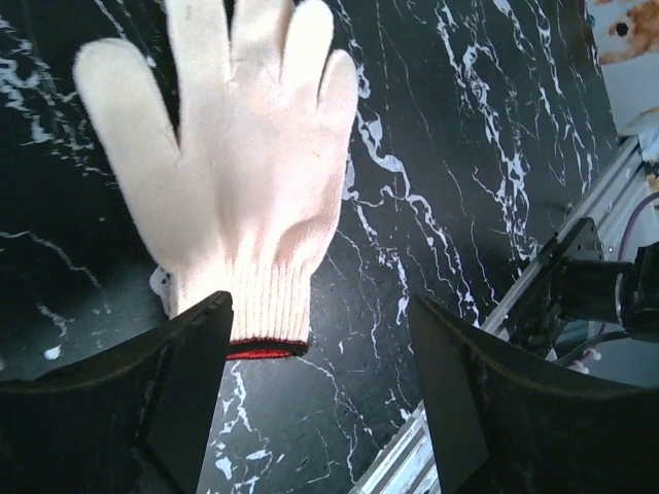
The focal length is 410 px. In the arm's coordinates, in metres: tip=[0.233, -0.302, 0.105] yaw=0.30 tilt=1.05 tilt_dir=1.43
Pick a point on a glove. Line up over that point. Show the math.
Glove: at (234, 201)
Where the gripper would land: (235, 289)
Gap right in the picture ≈ -0.001 m
Gap up in the picture ≈ 0.046 m
Picture right, in the arm's axes = (cos(yaw), sin(yaw)) = (cos(0.30), sin(0.30)) = (0.955, 0.296)
Picture up, in the arm's axes = (-sin(yaw), cos(yaw)) = (-0.296, 0.955)
Move = gap right × picture right + gap up × picture up = -0.001 × (0.955, 0.296) + 0.046 × (-0.296, 0.955) = (-0.015, 0.044) m
Target = tip + move = (0.233, -0.302) + (-0.015, 0.044) = (0.218, -0.258) m
Length of the move = √((-0.015)² + 0.044²) = 0.046 m
Lined up before moving (within 0.02 m)? 0.046 ≥ 0.02, so no
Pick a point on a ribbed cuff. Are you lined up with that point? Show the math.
Ribbed cuff: at (271, 297)
Where the gripper would land: (235, 289)
Gap right in the picture ≈ 0.019 m
Gap up in the picture ≈ -0.005 m
Picture right, in the arm's axes = (cos(yaw), sin(yaw)) = (cos(0.30), sin(0.30)) = (0.955, 0.296)
Picture up, in the arm's axes = (-sin(yaw), cos(yaw)) = (-0.296, 0.955)
Move = gap right × picture right + gap up × picture up = 0.019 × (0.955, 0.296) + (-0.005) × (-0.296, 0.955) = (0.020, 0.001) m
Target = tip + move = (0.233, -0.302) + (0.020, 0.001) = (0.253, -0.301) m
Length of the move = √(0.020² + 0.001²) = 0.02002 m
Lined up (within 0.02 m)? 0.02002 ≥ 0.02, so no
